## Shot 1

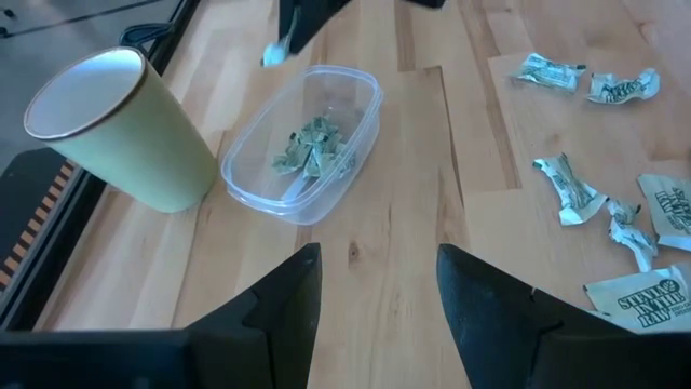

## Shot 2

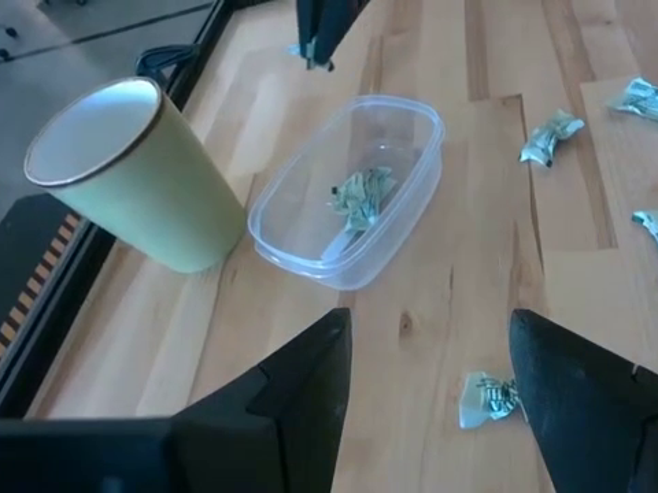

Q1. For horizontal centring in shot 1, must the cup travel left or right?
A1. Right.

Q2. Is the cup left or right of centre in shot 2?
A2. Left.

